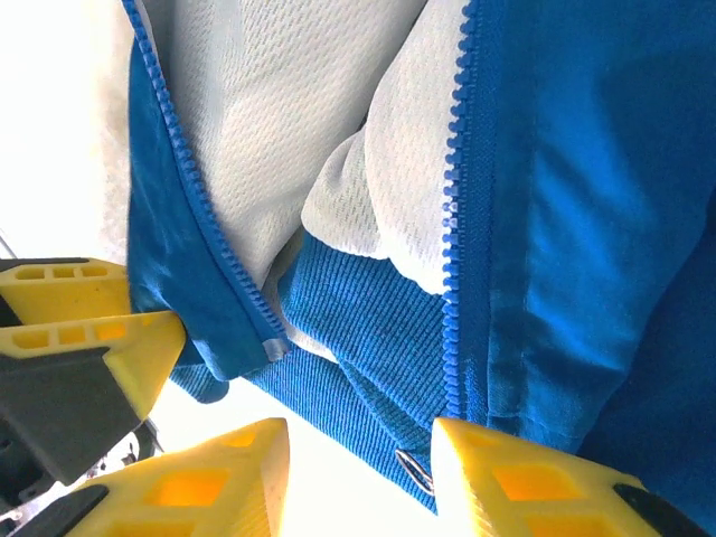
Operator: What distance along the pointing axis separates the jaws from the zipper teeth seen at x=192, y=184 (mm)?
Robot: 76mm
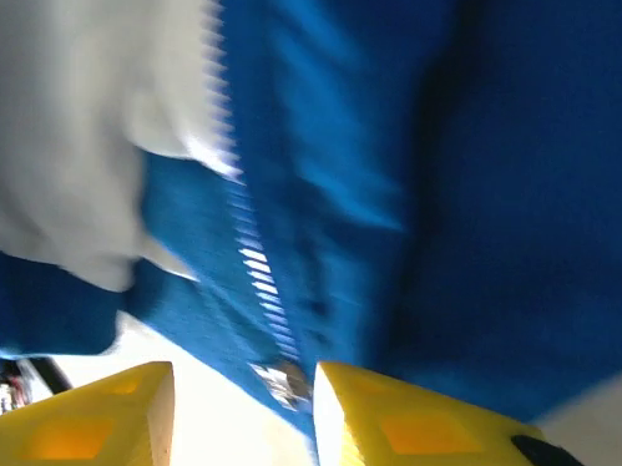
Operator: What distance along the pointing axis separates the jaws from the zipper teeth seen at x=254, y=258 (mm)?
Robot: 38mm
